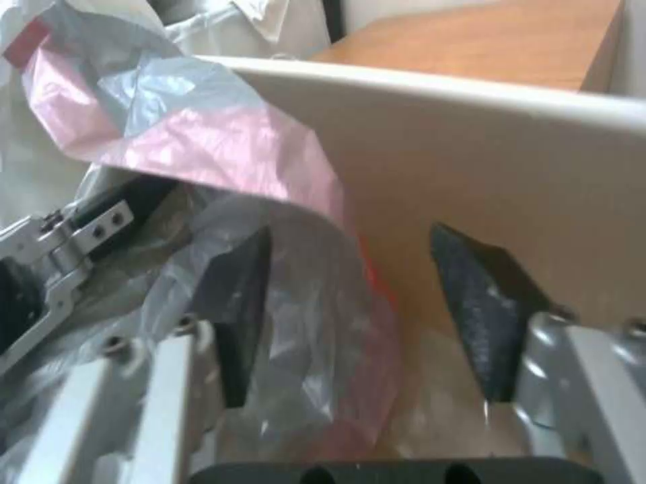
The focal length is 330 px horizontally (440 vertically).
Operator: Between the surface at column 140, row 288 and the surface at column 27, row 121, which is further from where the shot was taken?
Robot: The more distant is the surface at column 27, row 121.
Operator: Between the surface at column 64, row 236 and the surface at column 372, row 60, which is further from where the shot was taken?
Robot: The more distant is the surface at column 372, row 60.
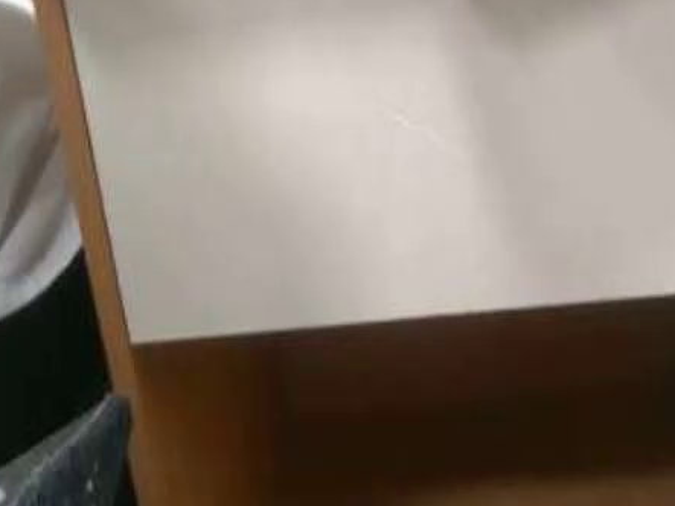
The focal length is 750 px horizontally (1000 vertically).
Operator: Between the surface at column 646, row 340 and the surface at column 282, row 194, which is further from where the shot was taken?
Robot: The more distant is the surface at column 646, row 340.
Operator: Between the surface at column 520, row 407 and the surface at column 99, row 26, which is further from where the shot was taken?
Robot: The more distant is the surface at column 520, row 407.
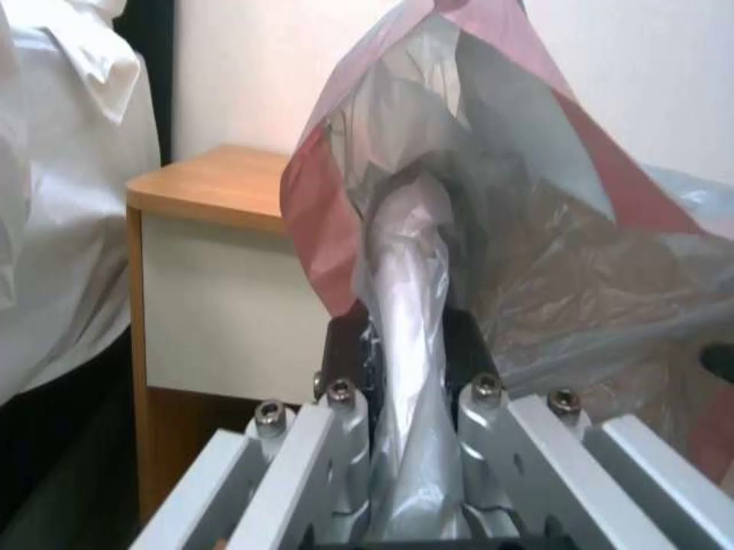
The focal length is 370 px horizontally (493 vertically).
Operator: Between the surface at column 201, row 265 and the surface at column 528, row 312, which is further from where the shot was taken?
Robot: The more distant is the surface at column 201, row 265.
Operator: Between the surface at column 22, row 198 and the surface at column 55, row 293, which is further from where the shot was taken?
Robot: The more distant is the surface at column 55, row 293.
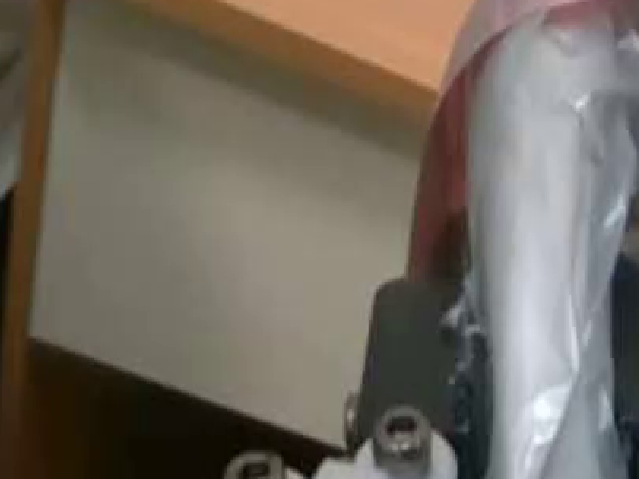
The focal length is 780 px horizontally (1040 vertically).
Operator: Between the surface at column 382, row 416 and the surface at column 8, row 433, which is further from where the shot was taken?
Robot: The more distant is the surface at column 8, row 433.
